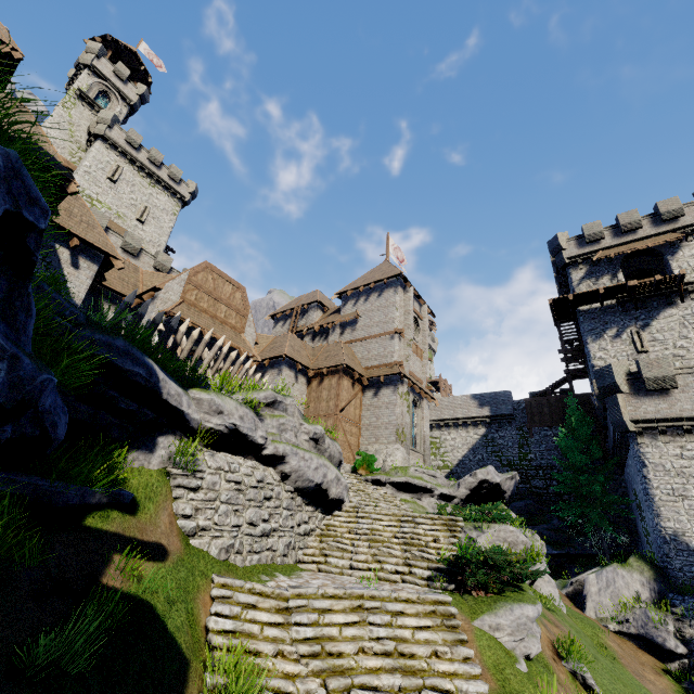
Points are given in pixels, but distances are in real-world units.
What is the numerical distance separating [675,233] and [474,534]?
29722mm

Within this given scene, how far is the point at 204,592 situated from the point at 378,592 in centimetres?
401

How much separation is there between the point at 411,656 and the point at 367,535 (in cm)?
545

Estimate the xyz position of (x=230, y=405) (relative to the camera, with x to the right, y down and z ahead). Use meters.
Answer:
(-3.36, 1.67, 10.00)

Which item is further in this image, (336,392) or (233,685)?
(336,392)

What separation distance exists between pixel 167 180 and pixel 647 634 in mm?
54712

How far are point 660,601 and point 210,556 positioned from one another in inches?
823

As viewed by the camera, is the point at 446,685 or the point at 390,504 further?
the point at 390,504

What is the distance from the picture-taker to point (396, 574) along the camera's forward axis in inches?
418

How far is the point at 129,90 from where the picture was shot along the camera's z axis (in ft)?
140

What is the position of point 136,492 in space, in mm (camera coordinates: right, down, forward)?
(-4352, 3010, 7160)

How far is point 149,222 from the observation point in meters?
39.4

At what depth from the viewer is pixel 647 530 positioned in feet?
66.3

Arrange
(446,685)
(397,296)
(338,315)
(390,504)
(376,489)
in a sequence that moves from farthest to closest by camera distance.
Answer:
(338,315)
(397,296)
(376,489)
(390,504)
(446,685)

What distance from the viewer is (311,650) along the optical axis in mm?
6590

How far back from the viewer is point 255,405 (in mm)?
11758

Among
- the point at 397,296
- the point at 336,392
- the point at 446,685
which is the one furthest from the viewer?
the point at 397,296

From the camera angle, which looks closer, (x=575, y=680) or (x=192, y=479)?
(x=192, y=479)

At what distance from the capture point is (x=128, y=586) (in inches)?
220

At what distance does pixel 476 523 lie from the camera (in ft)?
41.9

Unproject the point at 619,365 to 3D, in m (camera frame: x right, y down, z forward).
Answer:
(16.31, 1.13, 20.75)

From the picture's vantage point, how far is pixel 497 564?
9.90 metres

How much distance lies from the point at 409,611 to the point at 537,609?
3.42m
